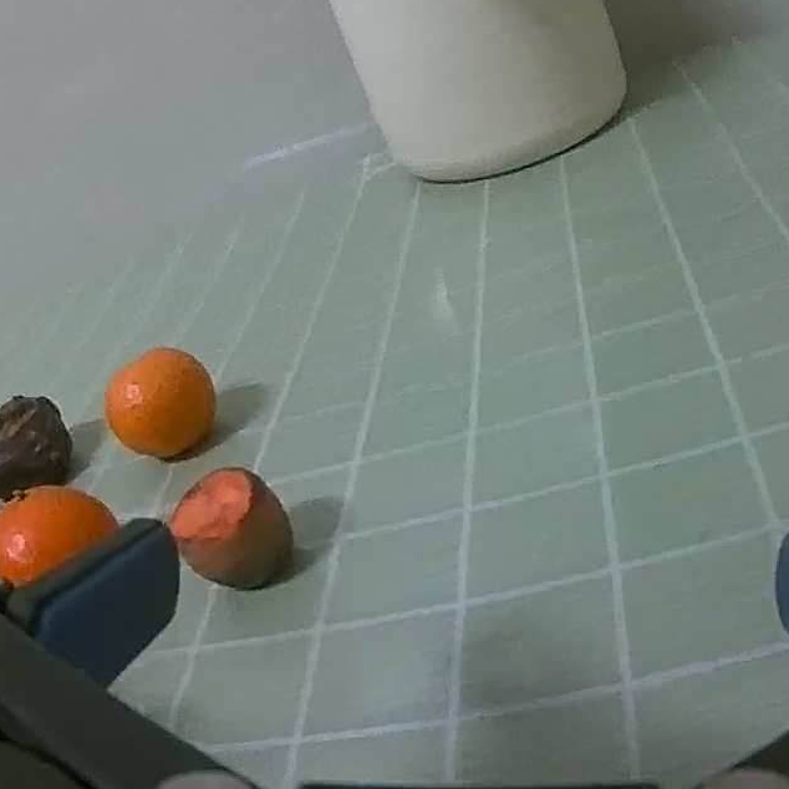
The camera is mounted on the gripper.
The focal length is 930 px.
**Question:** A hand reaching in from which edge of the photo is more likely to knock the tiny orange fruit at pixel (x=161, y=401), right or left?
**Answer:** left

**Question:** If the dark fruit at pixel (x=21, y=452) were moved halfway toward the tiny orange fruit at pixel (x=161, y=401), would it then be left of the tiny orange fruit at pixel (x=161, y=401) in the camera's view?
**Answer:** yes

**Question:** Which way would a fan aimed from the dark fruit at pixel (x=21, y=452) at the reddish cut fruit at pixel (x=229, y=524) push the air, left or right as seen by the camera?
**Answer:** right

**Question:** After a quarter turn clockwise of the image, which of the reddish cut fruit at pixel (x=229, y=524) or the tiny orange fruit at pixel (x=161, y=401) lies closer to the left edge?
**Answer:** the reddish cut fruit

